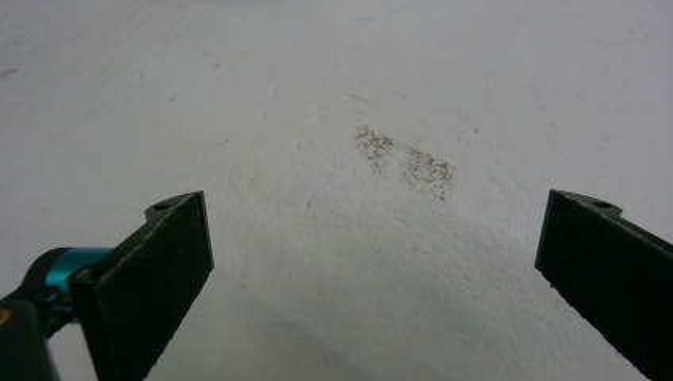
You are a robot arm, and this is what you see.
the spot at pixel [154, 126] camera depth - 7.0 inches
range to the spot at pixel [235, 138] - 6.8 inches
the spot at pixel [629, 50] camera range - 7.8 inches
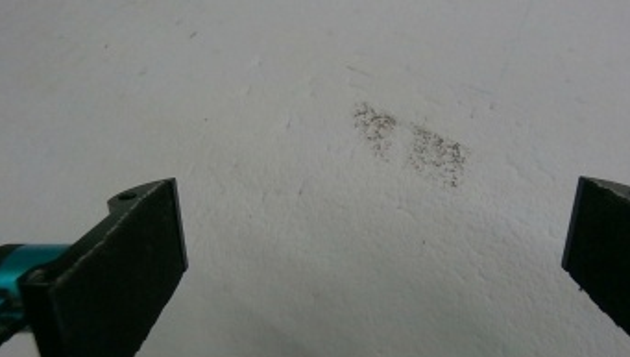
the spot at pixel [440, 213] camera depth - 5.7 inches
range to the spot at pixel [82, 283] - 2.5 inches
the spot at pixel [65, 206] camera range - 6.2 inches
